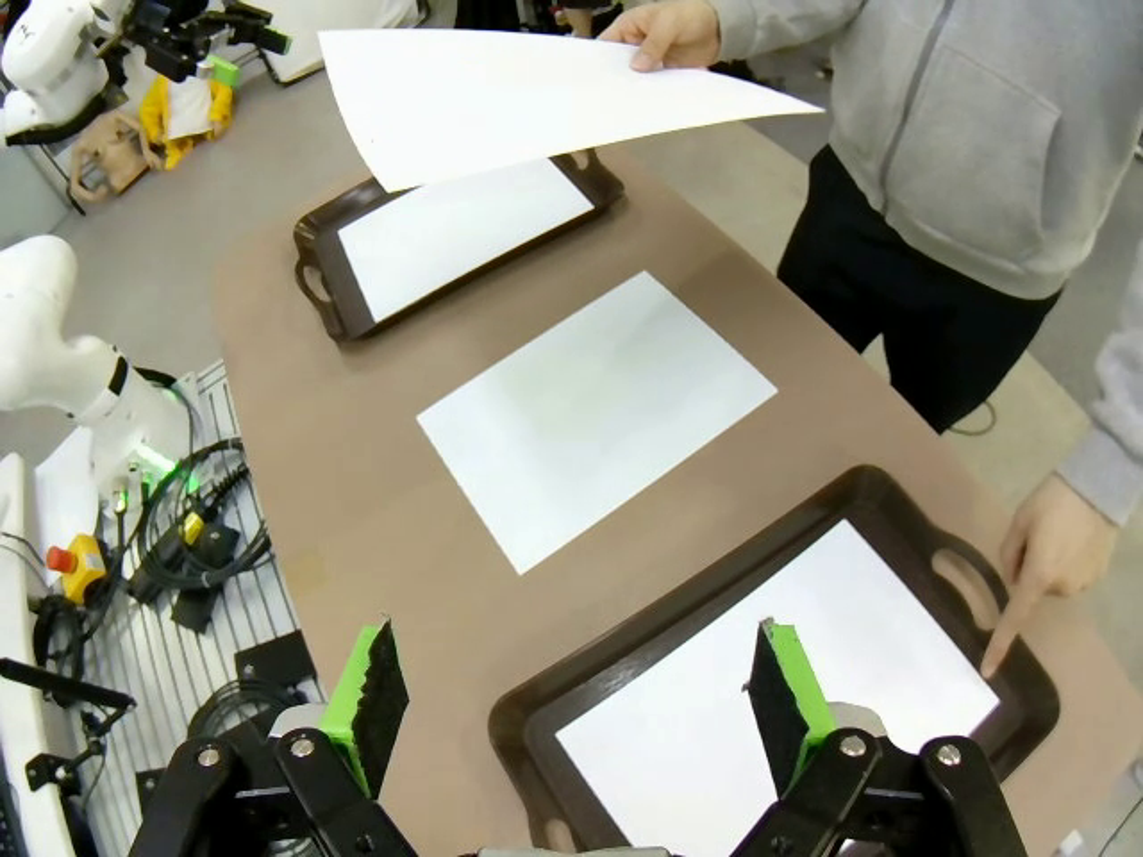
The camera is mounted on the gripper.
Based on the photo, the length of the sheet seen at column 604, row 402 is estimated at 292 mm.
